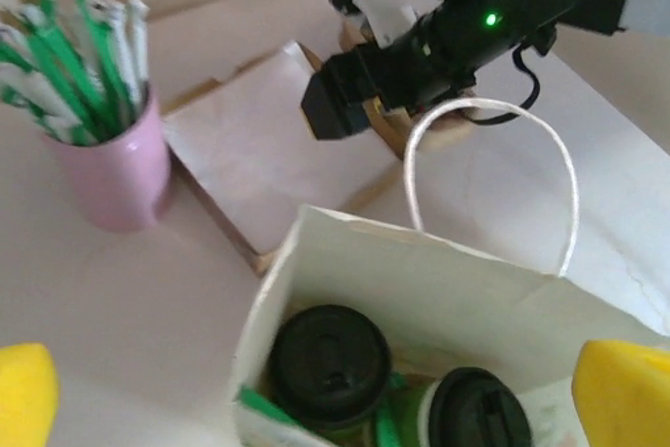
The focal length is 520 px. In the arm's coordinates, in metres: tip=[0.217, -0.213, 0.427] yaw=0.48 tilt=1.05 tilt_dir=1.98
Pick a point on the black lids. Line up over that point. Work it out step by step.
Black lids: at (329, 356)
Spot straight below the gripper: below the picture
Error right in the picture ≈ 0.043 m
Error up in the picture ≈ 0.076 m
Picture right, in the arm's axes = (cos(yaw), sin(yaw)) = (cos(0.48), sin(0.48)) = (0.887, 0.462)
Picture up, in the arm's axes = (-sin(yaw), cos(yaw)) = (-0.462, 0.887)
Move = error right × picture right + error up × picture up = 0.043 × (0.887, 0.462) + 0.076 × (-0.462, 0.887) = (0.003, 0.087) m
Goal = tip + move = (0.217, -0.213) + (0.003, 0.087) = (0.220, -0.126) m
Distance to move = √(0.003² + 0.087²) = 0.087 m
Already lined up (within 0.02 m)? 0.087 ≥ 0.02, so no
